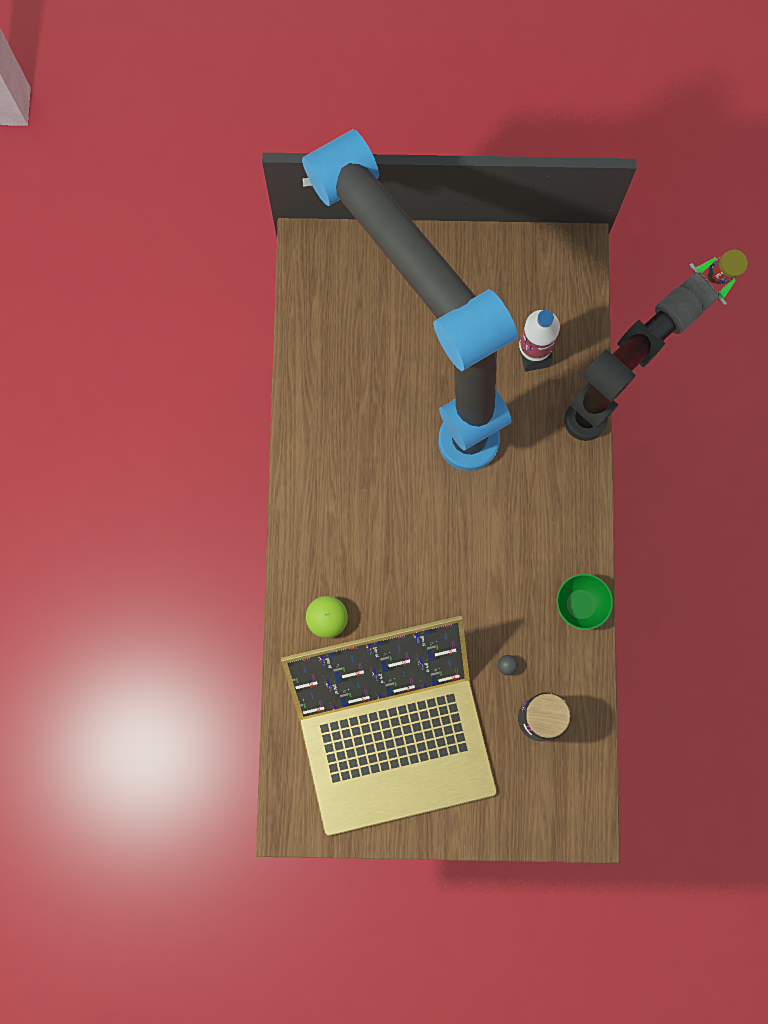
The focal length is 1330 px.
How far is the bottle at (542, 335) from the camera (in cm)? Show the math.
Physical size: about 6.2 cm
Endpoints: (524, 330), (555, 340)
Size in pixels = sqrt((555 - 524)^2 + (340 - 330)^2) = 33 px
Distance = focal length * physical size / size in pixels = 1330 * 6.2 / 33 = 249.9 cm
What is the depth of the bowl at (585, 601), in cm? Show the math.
Physical size: about 10.6 cm
Endpoints: (585, 574), (585, 629)
Size in pixels = 629 - 574 = 55 px
Distance = focal length * physical size / size in pixels = 1330 * 10.6 / 55 = 256.3 cm
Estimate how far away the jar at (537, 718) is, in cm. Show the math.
Physical size: about 9.4 cm
Endpoints: (519, 723), (569, 710)
Size in pixels = sqrt((569 - 519)^2 + (723 - 710)^2) = 52 px
Distance = focal length * physical size / size in pixels = 1330 * 9.4 / 52 = 240.4 cm
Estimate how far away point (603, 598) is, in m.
2.57
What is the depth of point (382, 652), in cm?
241.7
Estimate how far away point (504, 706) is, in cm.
254.7
